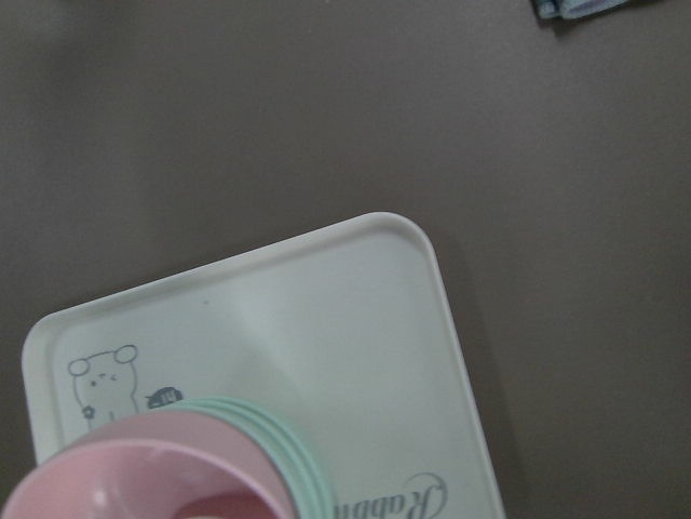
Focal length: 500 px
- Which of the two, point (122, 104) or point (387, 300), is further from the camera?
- Point (122, 104) is the more distant one.
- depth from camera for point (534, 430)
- Its depth is about 28.4 cm.
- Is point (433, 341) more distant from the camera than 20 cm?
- Yep.
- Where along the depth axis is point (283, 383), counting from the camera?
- 32.3 cm.
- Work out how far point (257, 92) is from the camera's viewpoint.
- Depth: 34.4 cm.
